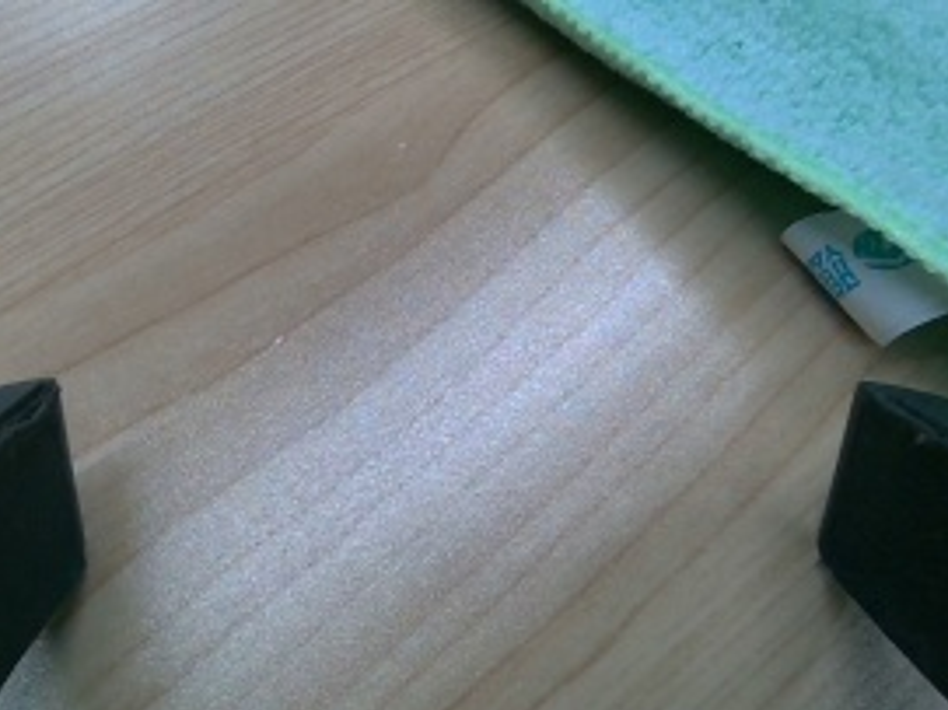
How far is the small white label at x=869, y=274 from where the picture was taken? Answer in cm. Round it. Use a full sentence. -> The small white label at x=869, y=274 sits 11 cm from the camera.
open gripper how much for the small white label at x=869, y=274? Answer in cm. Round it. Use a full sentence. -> The breadth of the small white label at x=869, y=274 is about 1 cm.
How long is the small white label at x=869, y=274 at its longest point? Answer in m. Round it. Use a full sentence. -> Along its longest axis, the small white label at x=869, y=274 measures 0.02 m.
